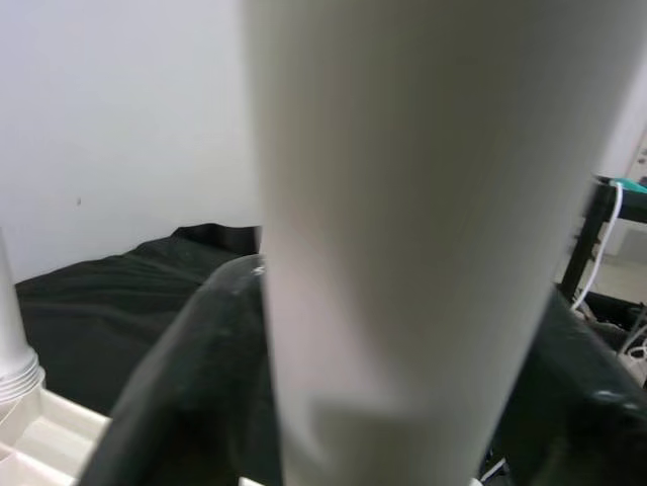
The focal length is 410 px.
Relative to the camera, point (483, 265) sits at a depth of 65 mm.
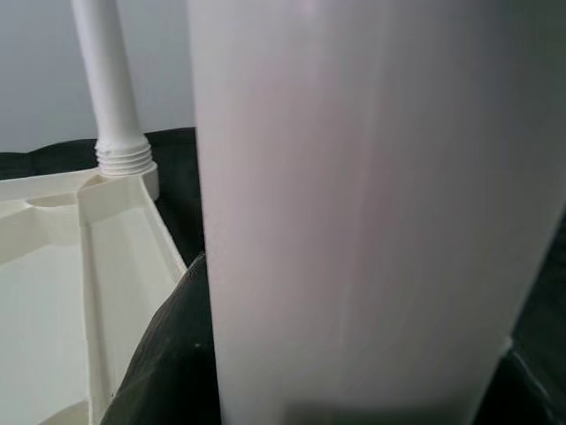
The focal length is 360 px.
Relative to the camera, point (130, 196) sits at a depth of 302 mm.
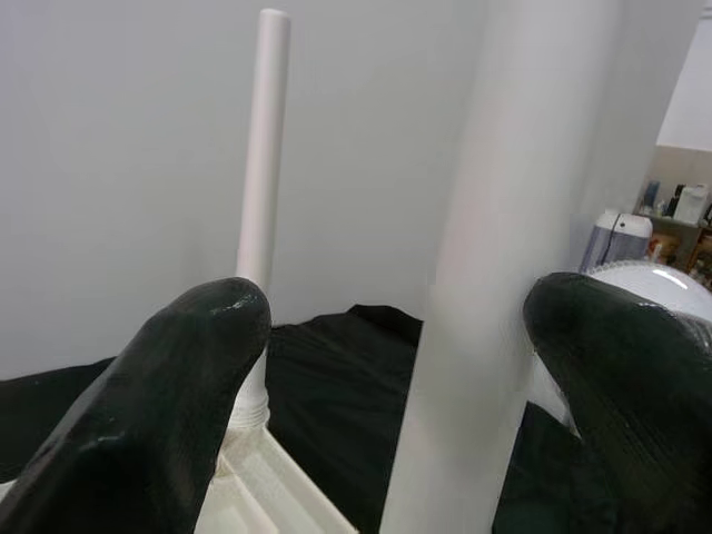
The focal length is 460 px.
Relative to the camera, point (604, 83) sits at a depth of 97 mm.
